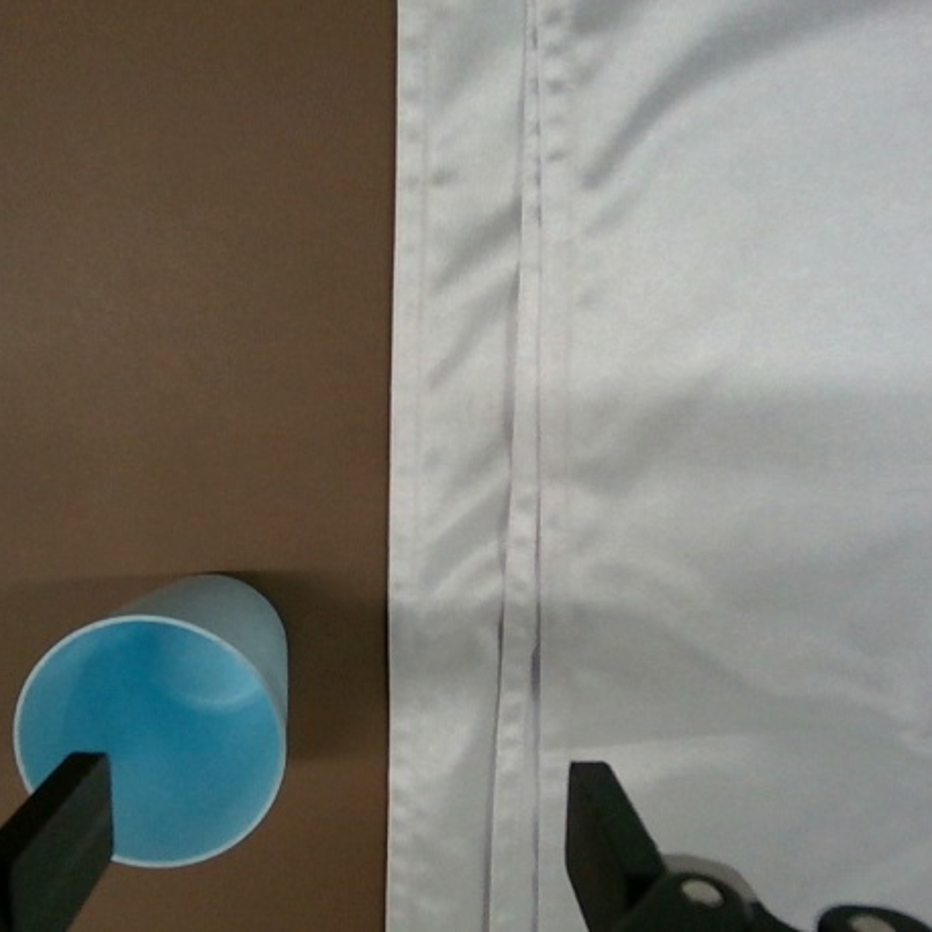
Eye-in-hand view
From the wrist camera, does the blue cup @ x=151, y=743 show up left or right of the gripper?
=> left
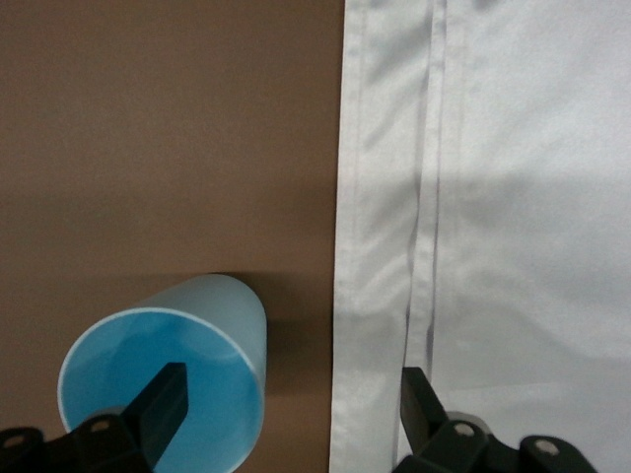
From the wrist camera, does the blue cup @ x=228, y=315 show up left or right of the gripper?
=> left
